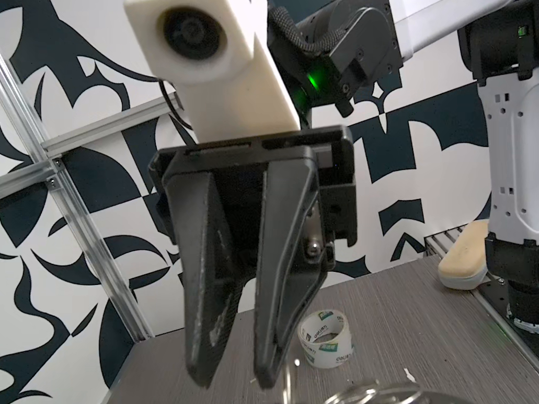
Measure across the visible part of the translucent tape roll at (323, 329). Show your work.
Real size ≈ 8.0 cm
Edge pixels: (302, 347), (350, 331)
Size in the image = √((350 − 302)² + (347 − 331)²) = 51 px
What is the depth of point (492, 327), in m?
0.54
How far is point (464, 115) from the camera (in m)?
0.72
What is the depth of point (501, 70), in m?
0.39
